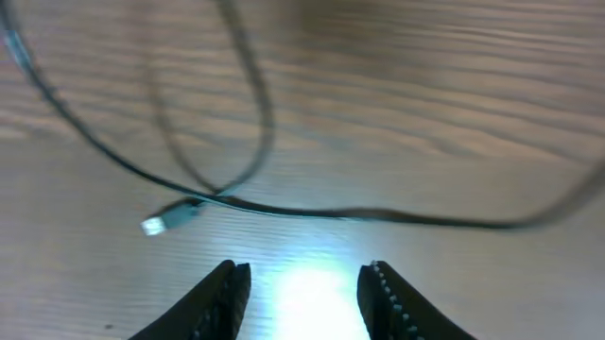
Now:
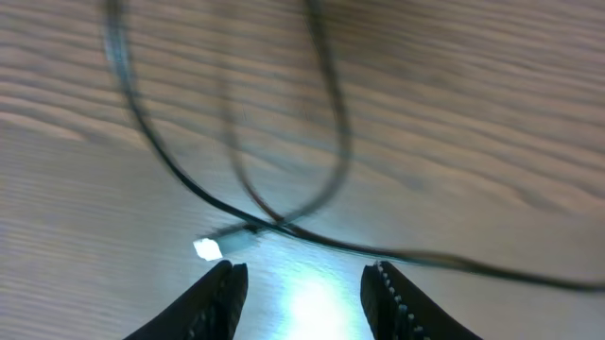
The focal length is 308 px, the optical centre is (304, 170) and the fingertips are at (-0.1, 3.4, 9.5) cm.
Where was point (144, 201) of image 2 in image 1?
[92, 188]
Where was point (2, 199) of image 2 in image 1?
out of view
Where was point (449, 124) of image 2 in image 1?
[363, 87]
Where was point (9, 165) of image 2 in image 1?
out of view
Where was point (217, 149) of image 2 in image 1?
[153, 132]
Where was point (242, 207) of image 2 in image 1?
[182, 183]
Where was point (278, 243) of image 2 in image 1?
[218, 214]
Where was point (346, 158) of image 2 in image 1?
[270, 127]
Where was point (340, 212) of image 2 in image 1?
[272, 179]
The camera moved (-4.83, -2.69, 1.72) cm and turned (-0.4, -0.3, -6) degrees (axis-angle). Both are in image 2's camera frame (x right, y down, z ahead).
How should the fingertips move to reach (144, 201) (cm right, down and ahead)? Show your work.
Match in image 1: (92, 188)
Lens distortion: small
Corrected for the turn = (92, 188) rotated by (0.4, 0.3, 6) degrees = (94, 164)
Disparity in x = 94 - 144 = -50 px
Pixels from centre = 94 - 304 = -210 px
Depth = (focal length × move right - pixels from centre × move ahead) / disparity = (308 × (-4.83) - (-210) × 1.72) / (-50) = (-1487.64 - (-361.2)) / (-50) = -1126.44 / (-50) = 22.5 cm
Right of the camera ≈ -11.8 cm
Down from the camera ≈ 2.3 cm
From the fingertips = (right, down, depth) - fingertips = (-11.8, 2.3, 22.5) - (-0.1, 3.4, 9.5) = (-11.7, -1.1, 13.0) cm
Would the fingertips close on that exact spot? no
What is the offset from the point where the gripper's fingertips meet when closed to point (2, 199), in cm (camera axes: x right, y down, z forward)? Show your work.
Match in image 1: out of view, so can't triangulate
Depth ≈ 21.9 cm
Right of the camera ≈ -21.8 cm
Down from the camera ≈ 2.1 cm
From the fingertips = (right, down, depth) - fingertips = (-21.8, 2.1, 21.9) - (-0.1, 3.4, 9.5) = (-21.7, -1.3, 12.4) cm
Would the fingertips close on that exact spot? no
